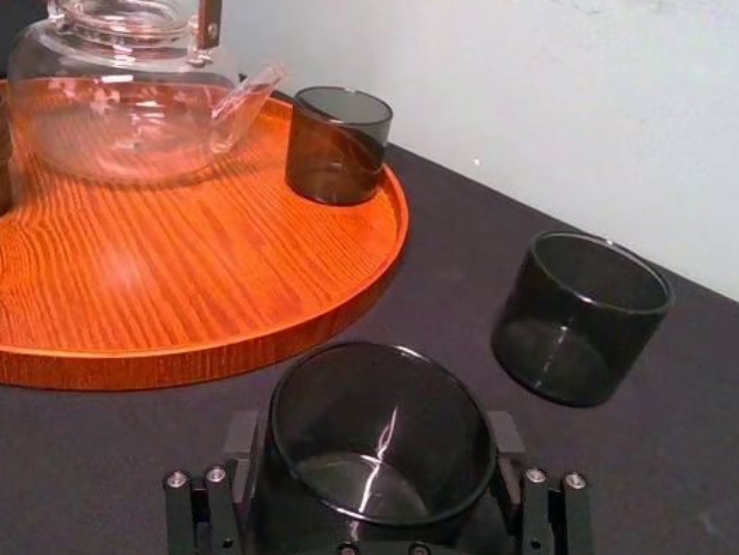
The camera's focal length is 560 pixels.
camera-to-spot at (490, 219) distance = 0.410 m
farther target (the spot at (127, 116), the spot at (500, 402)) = The spot at (127, 116)
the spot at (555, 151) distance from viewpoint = 0.424 m
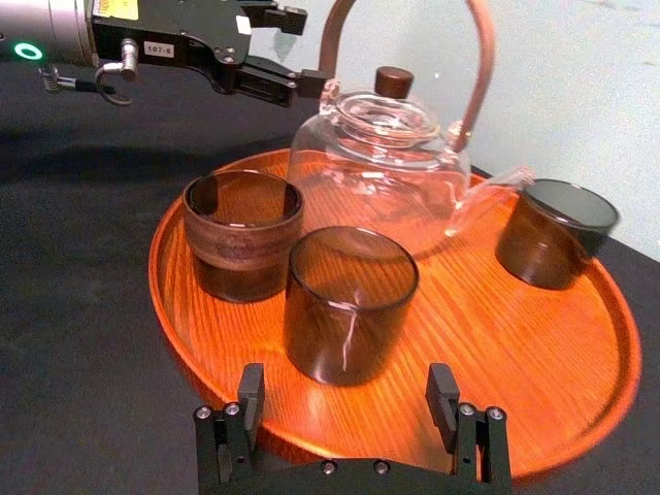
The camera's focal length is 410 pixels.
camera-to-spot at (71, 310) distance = 0.237 m
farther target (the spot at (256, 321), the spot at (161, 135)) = The spot at (161, 135)
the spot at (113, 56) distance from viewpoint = 0.261 m
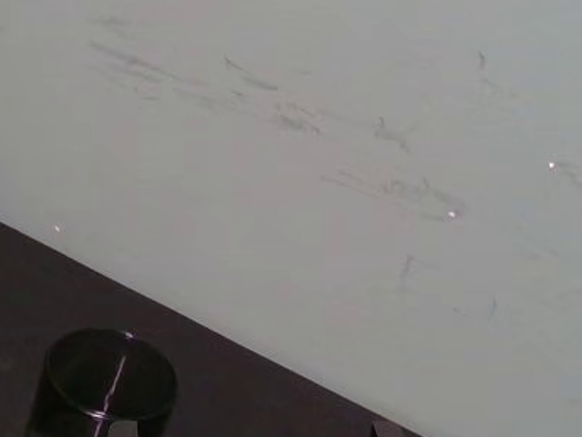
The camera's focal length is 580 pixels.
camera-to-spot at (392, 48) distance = 0.371 m
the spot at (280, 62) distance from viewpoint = 0.387 m
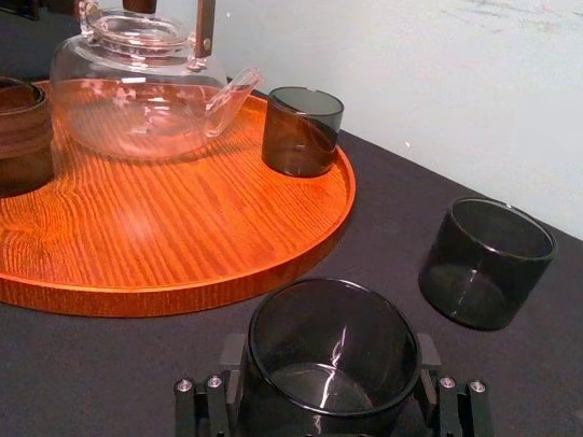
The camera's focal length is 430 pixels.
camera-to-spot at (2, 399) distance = 0.182 m
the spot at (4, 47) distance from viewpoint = 0.545 m
